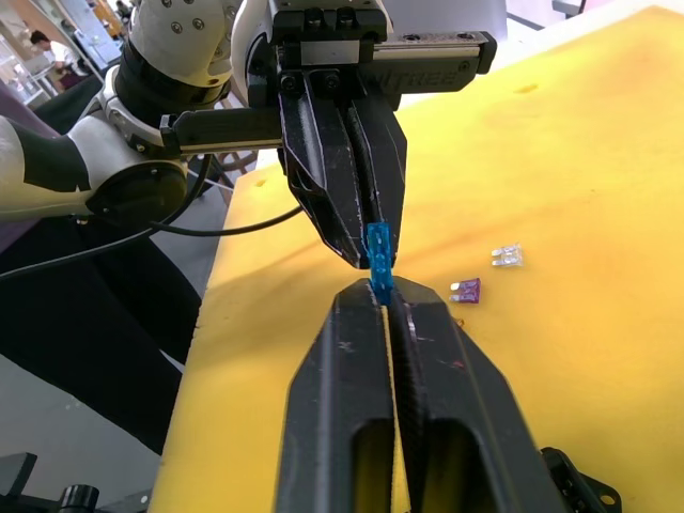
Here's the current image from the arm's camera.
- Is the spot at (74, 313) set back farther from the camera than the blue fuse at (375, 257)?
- Yep
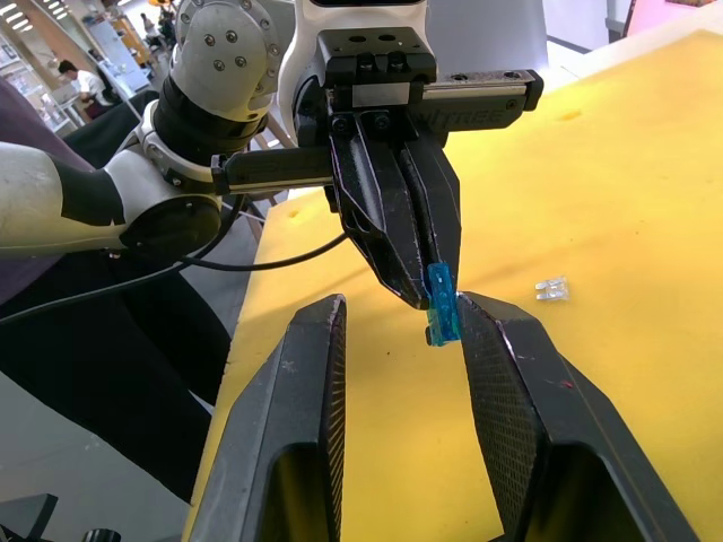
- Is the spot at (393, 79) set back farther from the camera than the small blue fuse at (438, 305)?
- Yep
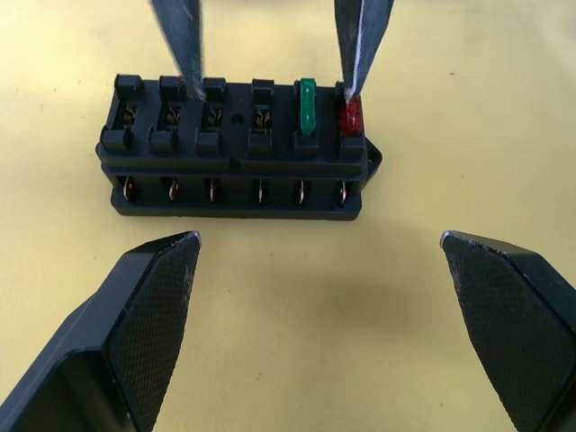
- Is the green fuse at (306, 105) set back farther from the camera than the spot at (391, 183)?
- Nope
